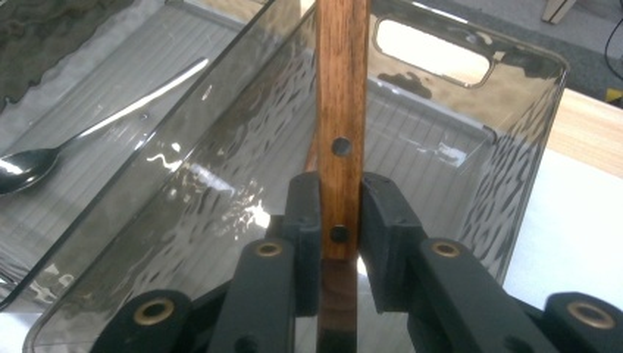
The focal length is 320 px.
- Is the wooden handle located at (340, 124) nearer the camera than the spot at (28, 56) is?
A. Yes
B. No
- A.
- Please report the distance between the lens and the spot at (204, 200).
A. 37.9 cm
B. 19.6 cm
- B.
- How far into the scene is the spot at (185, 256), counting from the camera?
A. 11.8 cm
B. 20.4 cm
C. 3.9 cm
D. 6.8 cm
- B.
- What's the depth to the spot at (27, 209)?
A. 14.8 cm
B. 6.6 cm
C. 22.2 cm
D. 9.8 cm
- C.
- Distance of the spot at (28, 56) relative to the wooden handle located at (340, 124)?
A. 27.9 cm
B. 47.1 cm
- A.
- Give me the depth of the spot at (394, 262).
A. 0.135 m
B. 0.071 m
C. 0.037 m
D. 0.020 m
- B.
